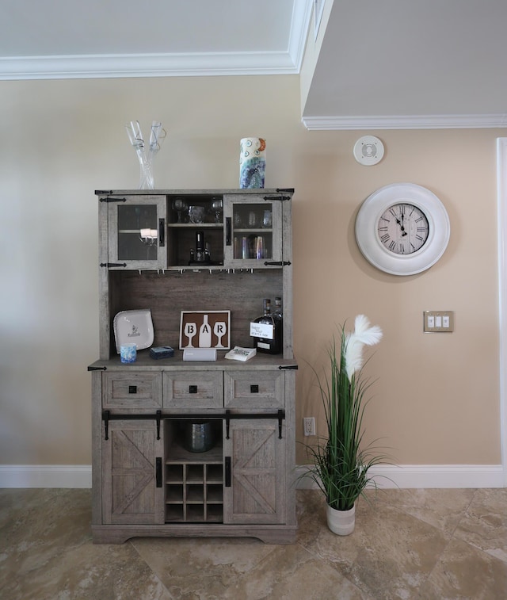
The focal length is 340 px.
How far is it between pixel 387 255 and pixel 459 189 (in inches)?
25.9

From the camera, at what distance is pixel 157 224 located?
186 centimetres

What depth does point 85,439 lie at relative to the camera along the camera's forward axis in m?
2.26

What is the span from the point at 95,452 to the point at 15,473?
3.21ft

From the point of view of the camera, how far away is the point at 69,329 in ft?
7.34

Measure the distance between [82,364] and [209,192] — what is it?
1412 millimetres

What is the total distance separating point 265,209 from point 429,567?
1.96 metres

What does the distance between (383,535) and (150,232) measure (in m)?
2.07

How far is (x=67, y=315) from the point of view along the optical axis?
2.24 metres

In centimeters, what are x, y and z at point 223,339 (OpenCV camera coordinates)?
(-19, 25, 214)

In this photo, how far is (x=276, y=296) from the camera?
215 centimetres

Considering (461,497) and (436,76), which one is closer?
(436,76)

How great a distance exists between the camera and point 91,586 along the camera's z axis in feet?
5.01

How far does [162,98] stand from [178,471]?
2.30 metres

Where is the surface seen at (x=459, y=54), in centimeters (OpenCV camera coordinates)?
(96, -114, 157)

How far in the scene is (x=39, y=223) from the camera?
222 centimetres

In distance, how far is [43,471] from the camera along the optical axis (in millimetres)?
2244

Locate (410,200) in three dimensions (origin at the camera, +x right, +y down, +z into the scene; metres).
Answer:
(1.00, -0.63, 2.14)

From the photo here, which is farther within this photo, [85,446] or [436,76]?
[85,446]

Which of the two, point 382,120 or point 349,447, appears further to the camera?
point 382,120

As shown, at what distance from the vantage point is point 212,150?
7.23ft
